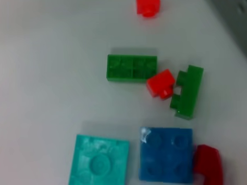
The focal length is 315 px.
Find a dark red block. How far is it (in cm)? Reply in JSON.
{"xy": [207, 165], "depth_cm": 18.2}
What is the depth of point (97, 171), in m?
0.18
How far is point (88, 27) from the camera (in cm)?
22.0
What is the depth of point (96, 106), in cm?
20.4
